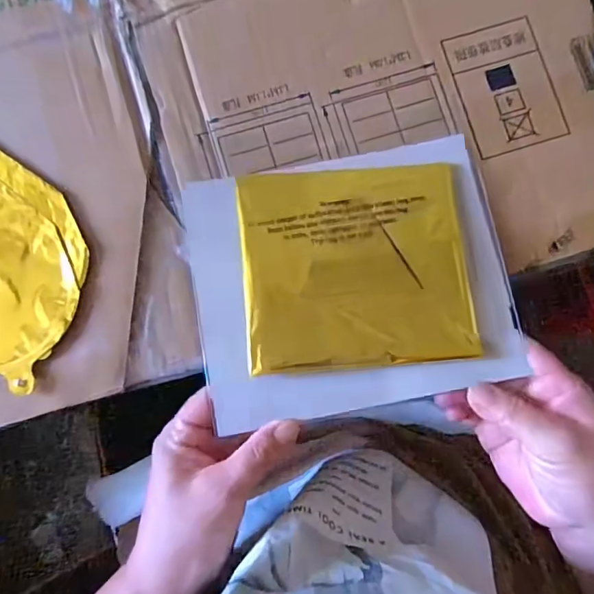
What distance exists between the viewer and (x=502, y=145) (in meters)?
0.319

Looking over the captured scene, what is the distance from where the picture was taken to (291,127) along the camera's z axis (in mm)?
323

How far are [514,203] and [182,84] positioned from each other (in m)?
0.241

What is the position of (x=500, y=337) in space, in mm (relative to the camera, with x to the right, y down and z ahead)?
(125, 25, 287)

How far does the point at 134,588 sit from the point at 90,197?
236mm

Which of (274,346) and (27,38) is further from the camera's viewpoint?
(27,38)

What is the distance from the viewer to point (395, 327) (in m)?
0.290

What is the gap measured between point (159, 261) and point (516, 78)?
0.277 m

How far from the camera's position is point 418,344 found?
288mm

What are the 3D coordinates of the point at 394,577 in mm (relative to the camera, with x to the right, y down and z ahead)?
(47, 136, 225)

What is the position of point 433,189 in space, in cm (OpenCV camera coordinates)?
(8.9, -7.0, 30.4)

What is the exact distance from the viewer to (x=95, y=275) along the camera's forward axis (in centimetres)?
30.4

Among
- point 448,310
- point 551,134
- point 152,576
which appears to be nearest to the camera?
point 152,576

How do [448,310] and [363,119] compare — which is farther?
[363,119]

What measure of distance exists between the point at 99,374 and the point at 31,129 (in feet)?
0.568

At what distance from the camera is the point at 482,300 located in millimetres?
291

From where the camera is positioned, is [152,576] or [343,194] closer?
[152,576]

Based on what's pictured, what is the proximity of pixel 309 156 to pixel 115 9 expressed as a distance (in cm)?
17.4

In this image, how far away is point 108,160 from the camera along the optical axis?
31.7 centimetres

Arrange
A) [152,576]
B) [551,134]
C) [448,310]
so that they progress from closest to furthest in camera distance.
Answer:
[152,576]
[448,310]
[551,134]

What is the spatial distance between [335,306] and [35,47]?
0.278 m

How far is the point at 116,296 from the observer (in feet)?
0.997

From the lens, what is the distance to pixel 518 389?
29.1 cm
